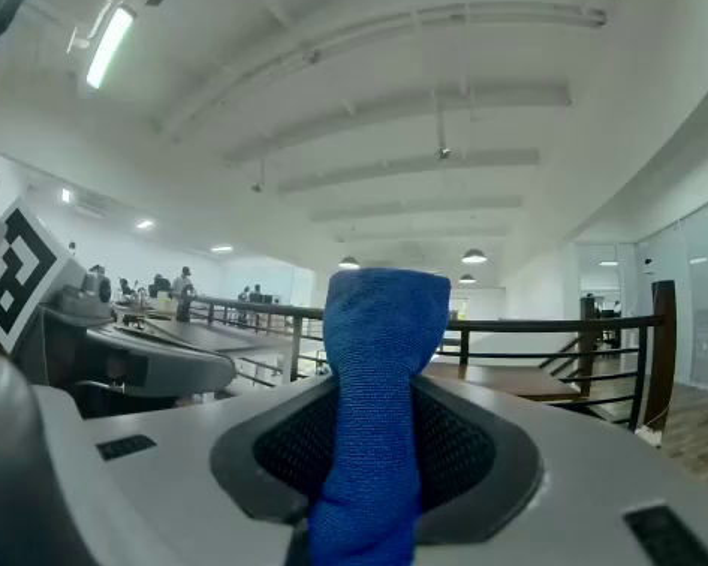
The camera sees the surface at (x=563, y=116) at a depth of 1.71 m.
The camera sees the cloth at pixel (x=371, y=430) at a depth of 0.09 m.
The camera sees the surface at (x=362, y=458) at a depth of 0.09 m.
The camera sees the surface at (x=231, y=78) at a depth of 1.85 m.
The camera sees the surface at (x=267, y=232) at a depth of 5.33 m.
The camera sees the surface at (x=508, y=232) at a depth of 4.79 m.
